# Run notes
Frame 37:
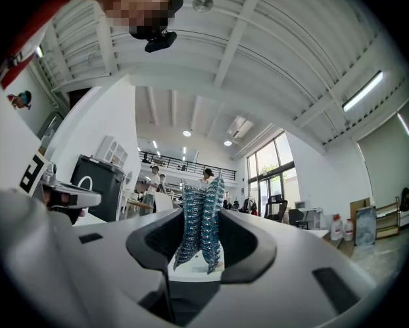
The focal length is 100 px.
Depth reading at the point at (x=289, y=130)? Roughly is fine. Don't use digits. Five feet
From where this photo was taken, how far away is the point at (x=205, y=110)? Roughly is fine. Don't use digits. Seventeen feet
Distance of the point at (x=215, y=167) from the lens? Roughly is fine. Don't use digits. Twenty-two feet
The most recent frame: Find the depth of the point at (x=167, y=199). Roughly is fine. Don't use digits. Four feet
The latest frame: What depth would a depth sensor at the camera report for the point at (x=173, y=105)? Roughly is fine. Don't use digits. Seventeen feet
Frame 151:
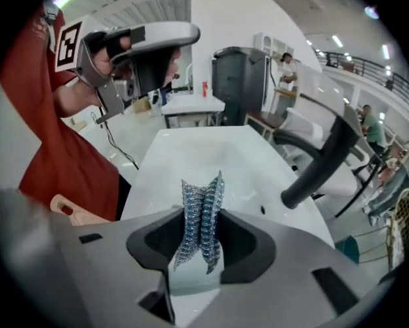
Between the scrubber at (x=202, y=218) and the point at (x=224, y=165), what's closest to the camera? The scrubber at (x=202, y=218)
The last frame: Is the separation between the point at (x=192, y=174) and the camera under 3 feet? Yep
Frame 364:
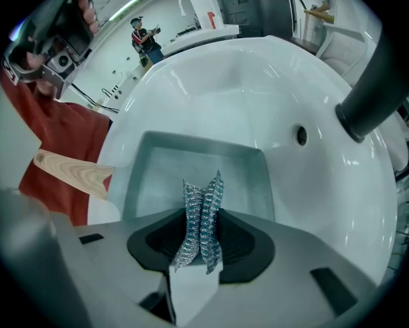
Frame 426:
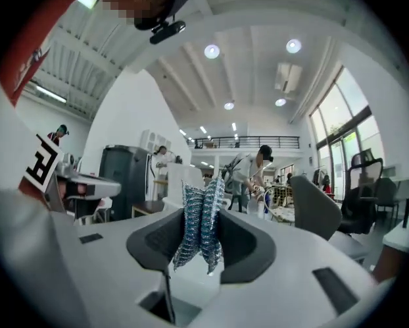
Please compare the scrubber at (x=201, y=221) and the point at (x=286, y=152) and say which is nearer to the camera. The scrubber at (x=201, y=221)
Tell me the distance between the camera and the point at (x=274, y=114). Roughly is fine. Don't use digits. Fifteen feet
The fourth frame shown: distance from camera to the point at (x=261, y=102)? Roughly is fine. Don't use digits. Fifteen feet
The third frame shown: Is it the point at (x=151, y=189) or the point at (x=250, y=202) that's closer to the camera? The point at (x=151, y=189)
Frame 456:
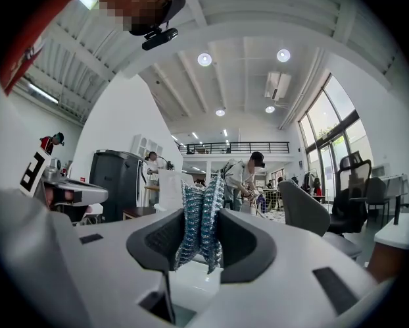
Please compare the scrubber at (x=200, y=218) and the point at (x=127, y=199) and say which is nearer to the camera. The scrubber at (x=200, y=218)
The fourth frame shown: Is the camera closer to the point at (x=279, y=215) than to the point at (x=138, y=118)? Yep
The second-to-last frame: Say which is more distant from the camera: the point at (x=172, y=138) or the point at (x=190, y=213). The point at (x=172, y=138)
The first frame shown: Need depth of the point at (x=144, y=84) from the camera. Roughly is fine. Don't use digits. Four feet
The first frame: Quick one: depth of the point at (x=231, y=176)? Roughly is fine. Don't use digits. Twenty-two feet
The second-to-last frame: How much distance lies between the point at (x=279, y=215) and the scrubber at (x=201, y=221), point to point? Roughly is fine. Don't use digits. Three feet
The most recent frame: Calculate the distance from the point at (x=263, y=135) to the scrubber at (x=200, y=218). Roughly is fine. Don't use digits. Twenty feet
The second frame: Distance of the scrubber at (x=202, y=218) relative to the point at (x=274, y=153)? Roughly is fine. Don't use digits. One foot
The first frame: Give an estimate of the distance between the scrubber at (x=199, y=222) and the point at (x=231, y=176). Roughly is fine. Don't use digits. Twenty-two feet
